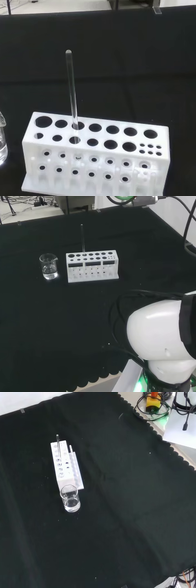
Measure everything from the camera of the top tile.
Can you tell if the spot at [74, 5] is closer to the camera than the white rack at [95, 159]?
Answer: No
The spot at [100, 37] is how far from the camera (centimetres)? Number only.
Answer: 94
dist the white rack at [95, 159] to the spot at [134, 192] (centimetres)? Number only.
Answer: 8
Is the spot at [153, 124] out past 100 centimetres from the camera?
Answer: No
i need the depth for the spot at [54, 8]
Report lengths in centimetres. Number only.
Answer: 265
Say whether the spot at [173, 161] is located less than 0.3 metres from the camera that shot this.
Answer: No
